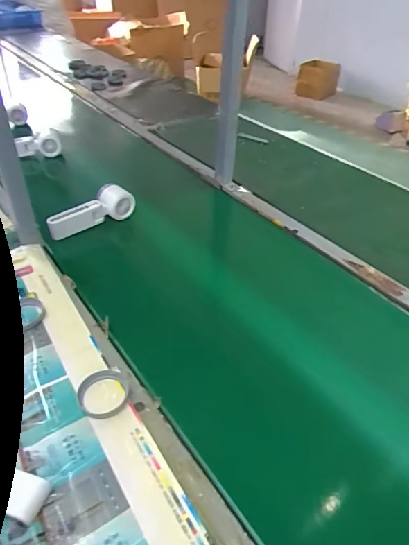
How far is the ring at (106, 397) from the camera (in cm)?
49.3
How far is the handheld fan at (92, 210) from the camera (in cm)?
79.5
